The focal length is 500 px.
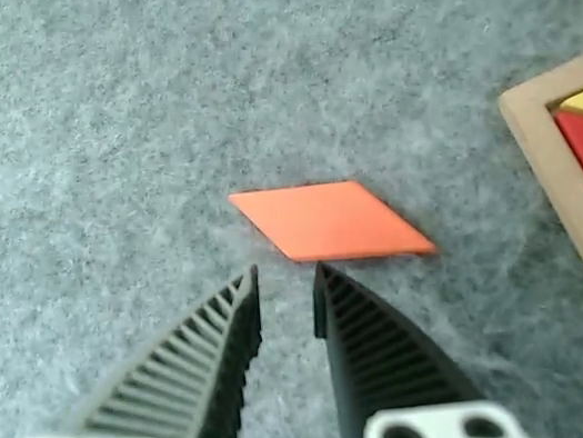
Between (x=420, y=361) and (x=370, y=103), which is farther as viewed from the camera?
(x=370, y=103)

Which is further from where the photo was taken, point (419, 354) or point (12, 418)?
point (12, 418)

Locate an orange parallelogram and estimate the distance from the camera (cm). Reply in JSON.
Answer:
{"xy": [331, 220], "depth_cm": 15.9}

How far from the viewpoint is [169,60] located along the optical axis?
0.21m

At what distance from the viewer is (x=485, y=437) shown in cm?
7.6

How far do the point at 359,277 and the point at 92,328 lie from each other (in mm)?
103

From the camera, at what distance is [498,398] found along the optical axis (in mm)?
139

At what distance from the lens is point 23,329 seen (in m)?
0.20

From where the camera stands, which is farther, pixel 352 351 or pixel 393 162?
pixel 393 162

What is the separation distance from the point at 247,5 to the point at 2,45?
0.446ft

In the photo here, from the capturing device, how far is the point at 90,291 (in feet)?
0.64

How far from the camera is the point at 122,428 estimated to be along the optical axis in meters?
0.08

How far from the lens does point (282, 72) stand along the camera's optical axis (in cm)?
18.7

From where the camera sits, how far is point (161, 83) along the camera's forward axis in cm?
20.8

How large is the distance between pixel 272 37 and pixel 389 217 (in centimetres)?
8.8

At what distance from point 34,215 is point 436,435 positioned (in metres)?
0.20

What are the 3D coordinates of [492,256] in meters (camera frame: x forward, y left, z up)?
(0.148, -0.060, -0.011)

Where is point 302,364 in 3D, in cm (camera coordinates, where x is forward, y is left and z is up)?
(16.1, -0.4, -4.6)

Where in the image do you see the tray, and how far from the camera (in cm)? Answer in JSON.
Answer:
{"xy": [565, 173], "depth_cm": 14.0}
